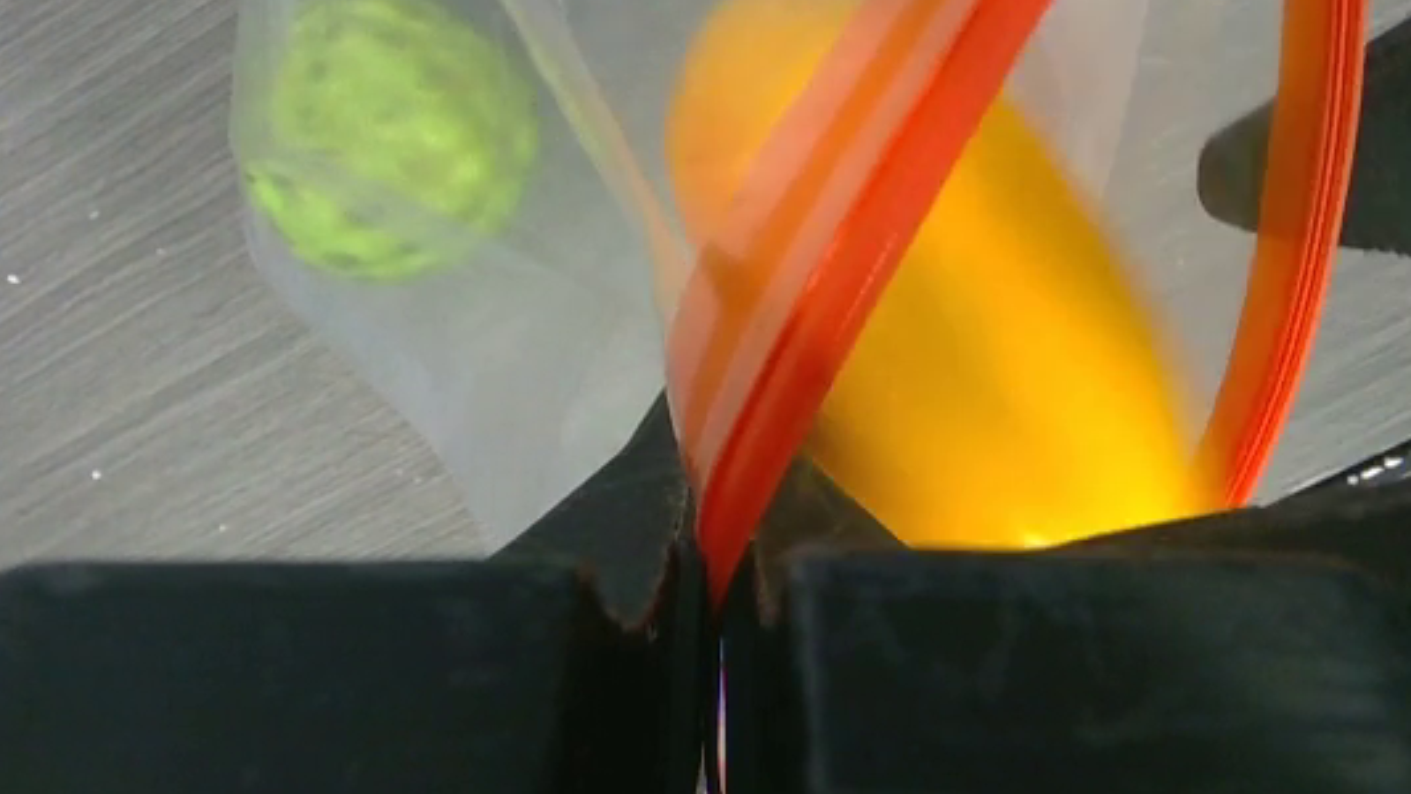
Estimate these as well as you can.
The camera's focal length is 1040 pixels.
From the lens, the bumpy lime-green ball is about 0.309 m away.
The breadth of the bumpy lime-green ball is about 0.080 m.
